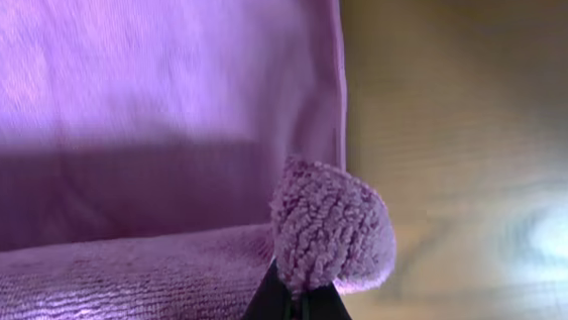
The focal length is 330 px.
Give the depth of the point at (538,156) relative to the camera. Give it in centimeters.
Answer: 20.8 cm
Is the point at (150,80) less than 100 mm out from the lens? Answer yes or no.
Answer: No
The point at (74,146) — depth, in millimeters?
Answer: 166 mm
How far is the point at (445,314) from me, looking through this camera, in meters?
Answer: 0.210 m
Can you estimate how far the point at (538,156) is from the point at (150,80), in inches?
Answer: 9.5 in
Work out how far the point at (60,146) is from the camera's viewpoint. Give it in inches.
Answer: 6.5 in
